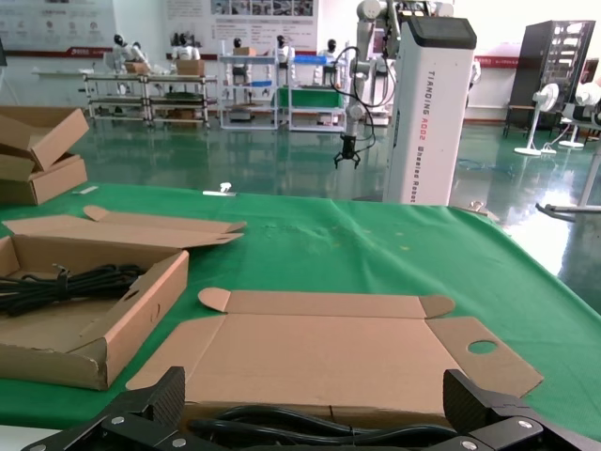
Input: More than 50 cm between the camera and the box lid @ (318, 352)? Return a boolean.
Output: false
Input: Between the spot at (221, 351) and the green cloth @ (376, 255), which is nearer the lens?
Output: spot at (221, 351)
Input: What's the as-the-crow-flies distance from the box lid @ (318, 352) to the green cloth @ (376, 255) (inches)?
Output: 10.0
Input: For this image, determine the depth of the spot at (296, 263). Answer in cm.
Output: 52.1
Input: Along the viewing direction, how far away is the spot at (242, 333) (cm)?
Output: 36.3
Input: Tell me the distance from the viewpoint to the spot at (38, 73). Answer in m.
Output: 4.258
